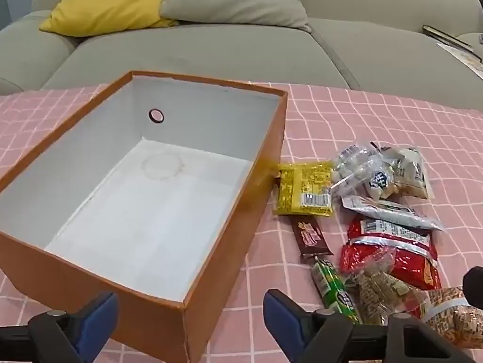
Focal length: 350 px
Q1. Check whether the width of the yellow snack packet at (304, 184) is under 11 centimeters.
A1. yes

